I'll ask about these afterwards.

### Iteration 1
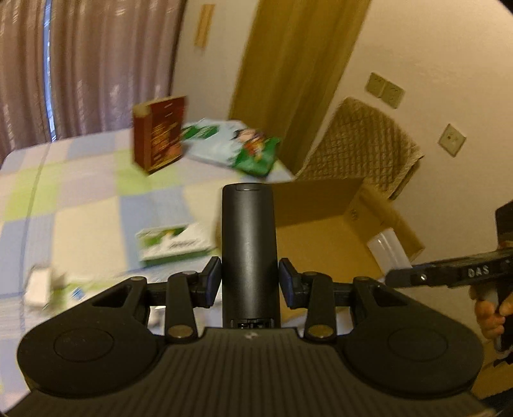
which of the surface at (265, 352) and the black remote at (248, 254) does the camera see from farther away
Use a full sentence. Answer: When the surface at (265, 352) and the black remote at (248, 254) are compared by camera distance, the farther is the black remote at (248, 254).
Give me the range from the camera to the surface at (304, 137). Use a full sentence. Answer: In camera coordinates, the surface at (304, 137) has a depth of 108.3 centimetres.

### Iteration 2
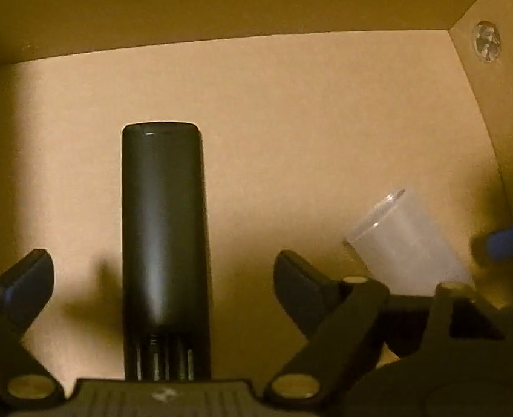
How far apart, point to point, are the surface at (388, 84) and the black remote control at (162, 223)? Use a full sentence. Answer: The 3D distance between the surface at (388, 84) and the black remote control at (162, 223) comes to 16.2 centimetres.

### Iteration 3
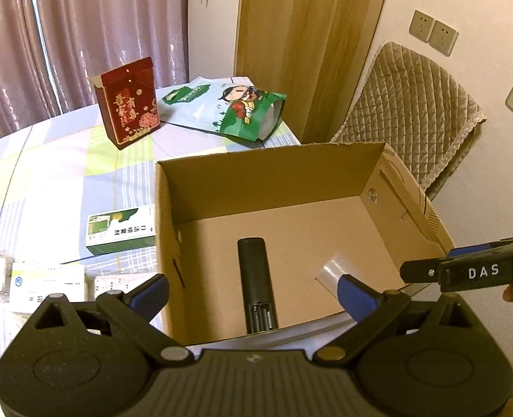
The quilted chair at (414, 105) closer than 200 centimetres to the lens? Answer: Yep
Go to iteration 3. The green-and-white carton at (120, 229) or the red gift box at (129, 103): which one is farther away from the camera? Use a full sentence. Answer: Of the green-and-white carton at (120, 229) and the red gift box at (129, 103), the one with the larger depth is the red gift box.
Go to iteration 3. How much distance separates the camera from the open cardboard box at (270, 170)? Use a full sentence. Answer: The open cardboard box at (270, 170) is at a depth of 35.5 centimetres.
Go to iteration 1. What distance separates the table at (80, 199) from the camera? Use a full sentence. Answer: Along the camera's viewing axis, the table at (80, 199) is 40.1 centimetres out.
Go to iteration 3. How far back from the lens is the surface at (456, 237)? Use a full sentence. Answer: The distance between the lens and the surface at (456, 237) is 65.7 centimetres.
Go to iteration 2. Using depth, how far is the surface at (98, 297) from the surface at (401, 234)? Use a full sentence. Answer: The distance of the surface at (98, 297) from the surface at (401, 234) is about 15.1 centimetres.
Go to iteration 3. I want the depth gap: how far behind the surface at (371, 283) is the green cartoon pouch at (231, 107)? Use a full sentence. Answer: The extra depth of the green cartoon pouch at (231, 107) over the surface at (371, 283) is 13.6 centimetres.
